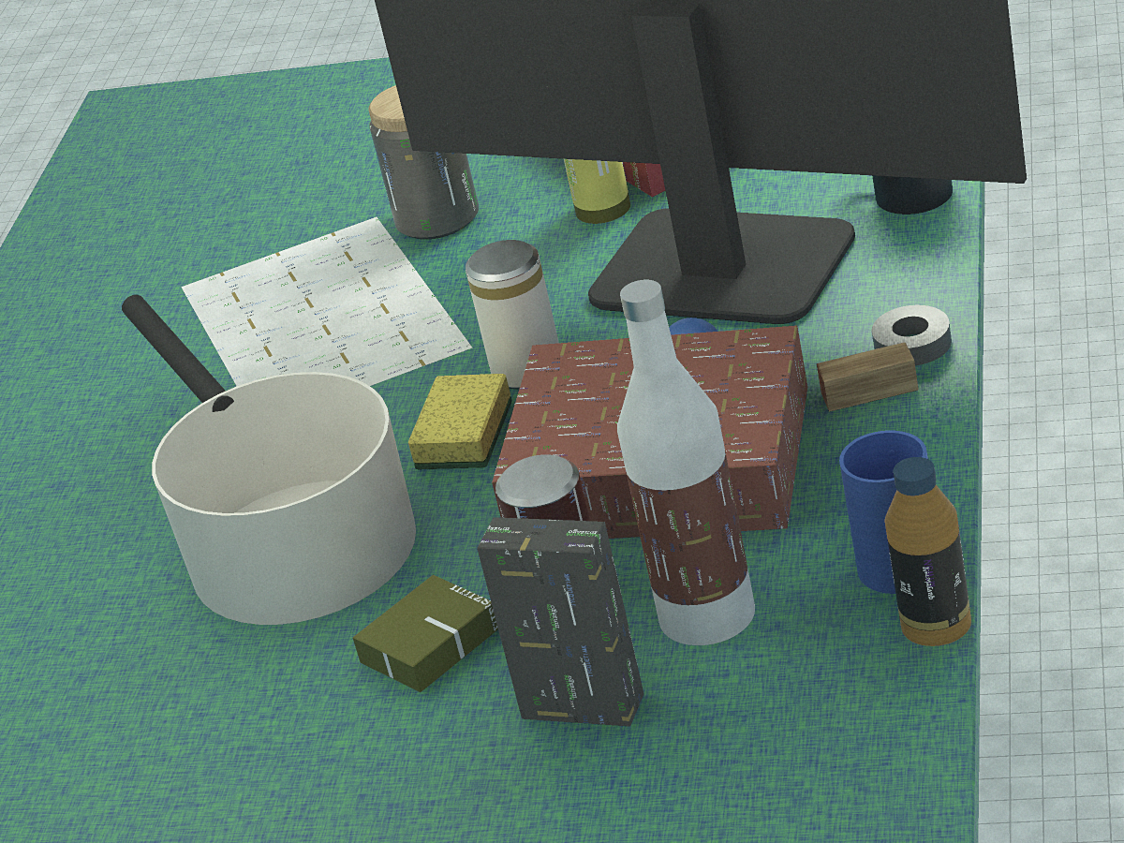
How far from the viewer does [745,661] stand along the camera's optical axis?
2.049 m

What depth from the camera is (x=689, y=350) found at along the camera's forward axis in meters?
2.298

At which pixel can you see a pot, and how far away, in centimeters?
[274, 467], 234.0 centimeters

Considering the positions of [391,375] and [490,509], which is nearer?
[490,509]

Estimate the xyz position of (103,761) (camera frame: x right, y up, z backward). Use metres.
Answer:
(-0.357, -0.265, -2.097)

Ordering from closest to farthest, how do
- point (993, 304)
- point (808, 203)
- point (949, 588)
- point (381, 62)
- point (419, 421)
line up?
point (949, 588)
point (419, 421)
point (808, 203)
point (381, 62)
point (993, 304)

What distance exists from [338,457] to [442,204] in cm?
40.6

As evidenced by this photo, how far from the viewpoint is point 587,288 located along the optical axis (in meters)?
2.540

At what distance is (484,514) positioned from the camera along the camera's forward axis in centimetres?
227.2

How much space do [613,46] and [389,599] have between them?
0.563m

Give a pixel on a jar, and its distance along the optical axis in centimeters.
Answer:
(420, 177), 262.8 centimeters

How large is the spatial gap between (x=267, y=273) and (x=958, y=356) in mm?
731

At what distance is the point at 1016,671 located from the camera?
3.354 m

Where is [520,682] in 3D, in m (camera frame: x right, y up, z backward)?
(-0.031, -0.196, -2.020)

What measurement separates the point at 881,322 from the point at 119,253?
0.848m

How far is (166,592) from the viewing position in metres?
2.267

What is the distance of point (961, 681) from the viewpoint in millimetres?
1984

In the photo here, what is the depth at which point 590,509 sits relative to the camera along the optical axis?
7.199ft

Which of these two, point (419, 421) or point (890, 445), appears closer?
point (890, 445)
